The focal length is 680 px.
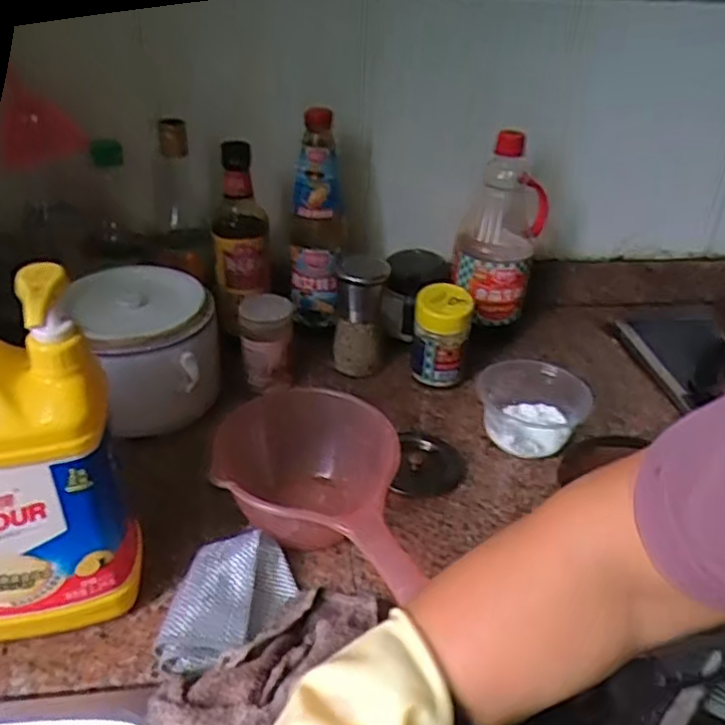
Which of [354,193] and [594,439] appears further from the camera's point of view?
[354,193]

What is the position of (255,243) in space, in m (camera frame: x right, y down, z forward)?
(-0.119, -0.133, 0.756)

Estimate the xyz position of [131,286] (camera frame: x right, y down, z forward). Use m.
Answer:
(-0.245, -0.080, 0.716)

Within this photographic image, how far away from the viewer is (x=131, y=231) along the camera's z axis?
0.824 m

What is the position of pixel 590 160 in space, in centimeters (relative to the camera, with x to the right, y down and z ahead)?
(29.1, -25.8, 86.2)

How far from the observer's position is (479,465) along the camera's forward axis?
69.6 cm

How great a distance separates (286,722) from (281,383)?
49.2cm

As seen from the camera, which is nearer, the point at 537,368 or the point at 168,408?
the point at 168,408

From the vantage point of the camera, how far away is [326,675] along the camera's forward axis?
306mm

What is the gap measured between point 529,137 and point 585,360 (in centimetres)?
29.7

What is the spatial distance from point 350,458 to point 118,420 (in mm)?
224

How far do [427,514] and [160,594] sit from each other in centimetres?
24.4

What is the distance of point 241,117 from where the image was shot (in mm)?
815

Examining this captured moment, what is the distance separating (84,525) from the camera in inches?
18.12

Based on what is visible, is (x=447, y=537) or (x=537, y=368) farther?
(x=537, y=368)

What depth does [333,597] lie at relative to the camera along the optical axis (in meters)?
0.547

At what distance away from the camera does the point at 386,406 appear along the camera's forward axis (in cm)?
76.3

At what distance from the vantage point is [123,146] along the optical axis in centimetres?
74.0

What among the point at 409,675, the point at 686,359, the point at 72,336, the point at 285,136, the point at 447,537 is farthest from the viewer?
the point at 686,359

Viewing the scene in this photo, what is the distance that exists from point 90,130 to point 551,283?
641mm

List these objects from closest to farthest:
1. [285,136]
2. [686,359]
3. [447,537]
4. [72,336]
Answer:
[72,336], [447,537], [285,136], [686,359]

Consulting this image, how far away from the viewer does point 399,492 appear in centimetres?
64.7

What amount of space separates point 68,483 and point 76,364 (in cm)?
7.9
